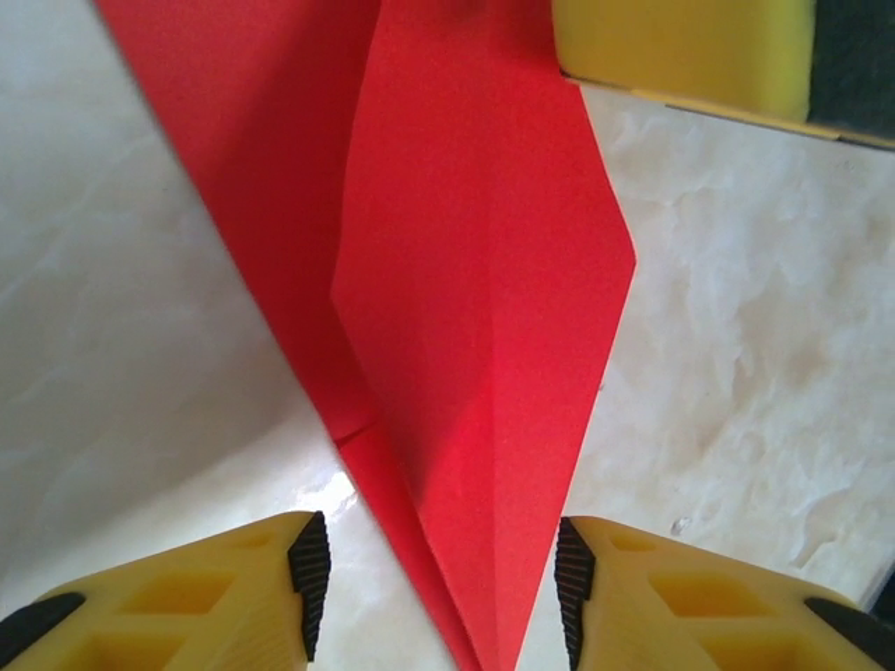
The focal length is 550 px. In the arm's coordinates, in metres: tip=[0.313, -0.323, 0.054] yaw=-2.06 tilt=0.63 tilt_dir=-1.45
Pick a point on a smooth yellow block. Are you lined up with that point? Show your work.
Smooth yellow block: at (729, 55)
Going straight down, the gripper lands at: (359, 473)
Gap right in the image ≈ 0.019 m
Gap up in the image ≈ 0.071 m
Image right, in the arm's axes = (cos(yaw), sin(yaw)) = (cos(-2.06), sin(-2.06)) = (-0.470, -0.883)
Image up, in the arm's axes = (-sin(yaw), cos(yaw)) = (0.883, -0.470)
Move = gap right × image right + gap up × image up = 0.019 × (-0.470, -0.883) + 0.071 × (0.883, -0.470) = (0.054, -0.050) m
Target = tip + move = (0.313, -0.323) + (0.054, -0.050) = (0.367, -0.373) m
Distance to move = √(0.054² + (-0.050)²) = 0.074 m
Lined up (within 0.02 m)? 0.074 ≥ 0.02, so no
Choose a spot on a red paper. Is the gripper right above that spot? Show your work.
Red paper: at (449, 364)
Going straight down, the gripper lands at: (359, 473)
Gap right in the image ≈ 0.023 m
Gap up in the image ≈ 0.023 m
Image right, in the arm's axes = (cos(yaw), sin(yaw)) = (cos(-2.06), sin(-2.06)) = (-0.470, -0.883)
Image up, in the arm's axes = (-sin(yaw), cos(yaw)) = (0.883, -0.470)
Move = gap right × image right + gap up × image up = 0.023 × (-0.470, -0.883) + 0.023 × (0.883, -0.470) = (0.009, -0.031) m
Target = tip + move = (0.313, -0.323) + (0.009, -0.031) = (0.322, -0.354) m
Distance to move = √(0.009² + (-0.031)²) = 0.032 m
Lined up (within 0.02 m)? 0.032 ≥ 0.02, so no
